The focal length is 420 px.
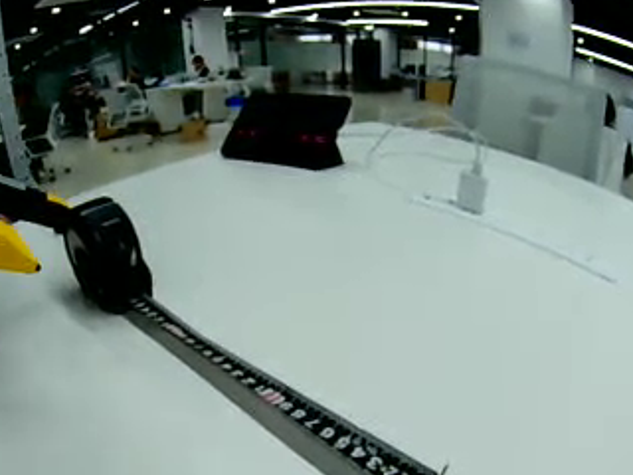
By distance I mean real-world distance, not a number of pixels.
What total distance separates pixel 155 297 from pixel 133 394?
0.114 m

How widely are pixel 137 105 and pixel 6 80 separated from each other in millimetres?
4153

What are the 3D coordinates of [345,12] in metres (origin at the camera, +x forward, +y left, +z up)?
(5.439, -0.502, 3.283)

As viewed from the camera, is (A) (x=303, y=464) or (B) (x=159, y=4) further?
(B) (x=159, y=4)

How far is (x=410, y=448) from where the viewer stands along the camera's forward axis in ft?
0.624

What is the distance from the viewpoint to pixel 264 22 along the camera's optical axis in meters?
5.455

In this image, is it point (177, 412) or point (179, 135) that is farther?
point (179, 135)

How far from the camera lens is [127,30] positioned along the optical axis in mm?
4956

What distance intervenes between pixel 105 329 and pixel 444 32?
5830 mm

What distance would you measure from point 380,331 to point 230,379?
0.108 m

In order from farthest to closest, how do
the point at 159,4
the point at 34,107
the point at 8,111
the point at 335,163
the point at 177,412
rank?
the point at 159,4 > the point at 34,107 > the point at 8,111 > the point at 335,163 > the point at 177,412

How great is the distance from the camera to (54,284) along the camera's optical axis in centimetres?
35.6

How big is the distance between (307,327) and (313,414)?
3.19 inches

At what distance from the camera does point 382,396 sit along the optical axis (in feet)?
0.731

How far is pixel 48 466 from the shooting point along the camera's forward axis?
0.164 metres

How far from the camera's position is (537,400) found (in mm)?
220

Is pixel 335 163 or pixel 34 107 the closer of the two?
pixel 335 163

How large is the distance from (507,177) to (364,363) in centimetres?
52.5

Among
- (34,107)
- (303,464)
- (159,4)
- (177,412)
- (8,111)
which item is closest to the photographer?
(303,464)

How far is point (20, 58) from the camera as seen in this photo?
165.24 inches

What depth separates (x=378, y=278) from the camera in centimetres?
34.1

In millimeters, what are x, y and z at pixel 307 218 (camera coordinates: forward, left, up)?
(454, 9, 20)

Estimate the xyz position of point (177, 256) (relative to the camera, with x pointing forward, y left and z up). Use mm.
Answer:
(386, 132, -15)
